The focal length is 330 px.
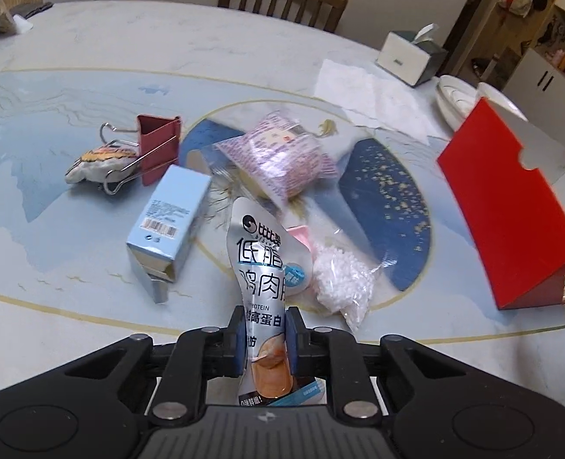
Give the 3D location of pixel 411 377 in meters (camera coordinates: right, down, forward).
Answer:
(0.032, 0.036, 0.070)

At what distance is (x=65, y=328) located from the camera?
15.6 cm

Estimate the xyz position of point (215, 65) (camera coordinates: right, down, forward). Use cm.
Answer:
(-8.3, -20.8, 37.0)

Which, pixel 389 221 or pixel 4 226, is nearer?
pixel 4 226

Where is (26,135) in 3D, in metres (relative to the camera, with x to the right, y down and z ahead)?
(-0.241, -0.091, 0.229)

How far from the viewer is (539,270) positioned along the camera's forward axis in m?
0.22

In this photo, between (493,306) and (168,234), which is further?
(493,306)

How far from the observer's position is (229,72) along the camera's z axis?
14.47 inches

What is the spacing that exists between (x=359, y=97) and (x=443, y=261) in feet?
0.82

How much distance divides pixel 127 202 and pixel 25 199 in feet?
0.29

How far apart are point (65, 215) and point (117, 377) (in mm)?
183

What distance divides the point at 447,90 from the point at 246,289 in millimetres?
495

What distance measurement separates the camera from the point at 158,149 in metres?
0.22

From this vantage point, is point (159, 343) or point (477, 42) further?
point (477, 42)

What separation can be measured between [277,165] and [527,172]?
9.36 inches

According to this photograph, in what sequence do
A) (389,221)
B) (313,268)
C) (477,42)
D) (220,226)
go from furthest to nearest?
1. (477,42)
2. (389,221)
3. (220,226)
4. (313,268)

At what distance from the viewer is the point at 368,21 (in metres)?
1.07

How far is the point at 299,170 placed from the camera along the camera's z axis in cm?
23.7

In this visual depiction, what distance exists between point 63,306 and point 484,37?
340.8cm

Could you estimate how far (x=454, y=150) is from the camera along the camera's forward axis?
0.35 meters

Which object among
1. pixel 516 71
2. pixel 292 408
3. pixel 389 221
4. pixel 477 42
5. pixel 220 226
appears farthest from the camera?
pixel 477 42

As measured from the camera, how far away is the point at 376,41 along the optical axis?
1.14 meters

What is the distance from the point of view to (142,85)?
31.1cm
